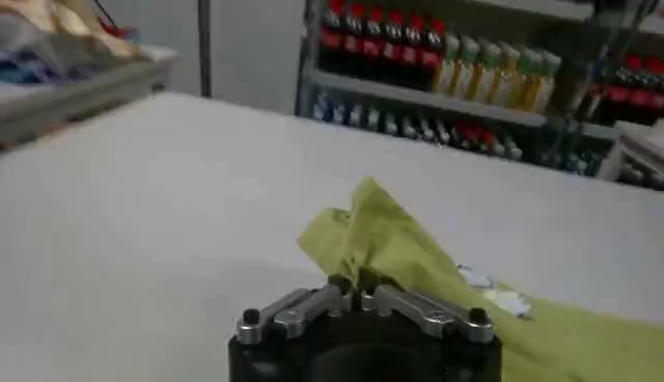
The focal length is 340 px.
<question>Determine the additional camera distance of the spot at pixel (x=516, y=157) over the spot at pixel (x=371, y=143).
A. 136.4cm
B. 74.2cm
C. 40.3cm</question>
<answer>B.</answer>
